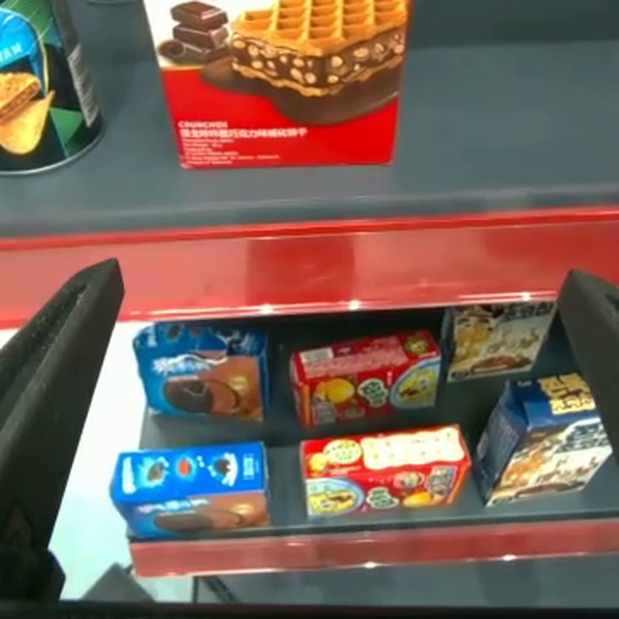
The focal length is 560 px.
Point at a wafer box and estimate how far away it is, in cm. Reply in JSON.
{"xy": [282, 67], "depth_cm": 20.9}
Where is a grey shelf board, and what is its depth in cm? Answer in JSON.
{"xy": [614, 102], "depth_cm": 27.8}
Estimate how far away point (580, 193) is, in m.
0.231
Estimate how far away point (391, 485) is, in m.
0.473
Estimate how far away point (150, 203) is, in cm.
22.6
